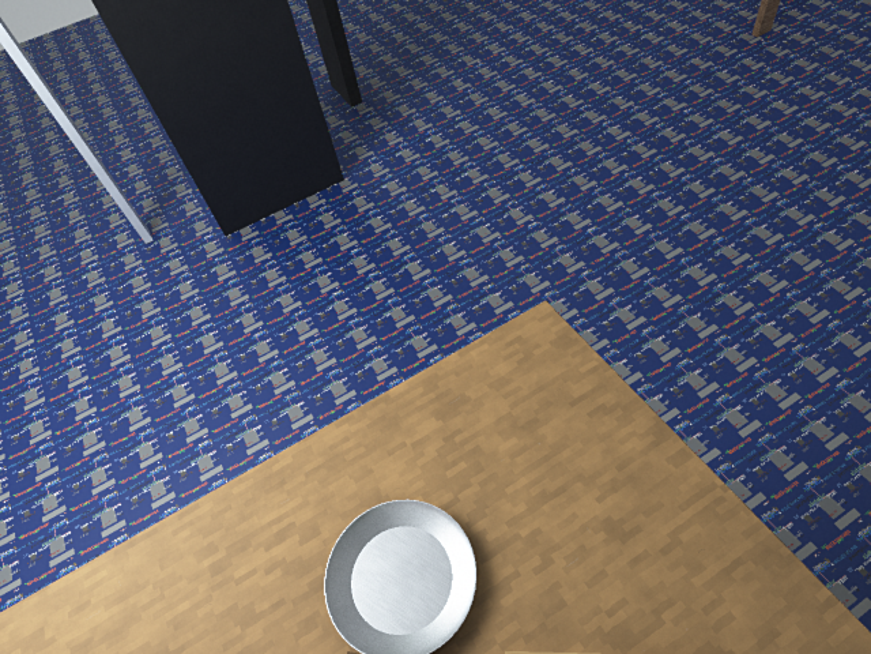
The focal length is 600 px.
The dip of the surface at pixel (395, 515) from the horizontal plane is 26°.
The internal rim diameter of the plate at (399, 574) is 20.6 centimetres.
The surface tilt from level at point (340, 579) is 25°.
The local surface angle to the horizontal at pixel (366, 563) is 0°.
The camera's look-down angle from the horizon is 52°.
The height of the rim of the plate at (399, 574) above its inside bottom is 1.7 centimetres.
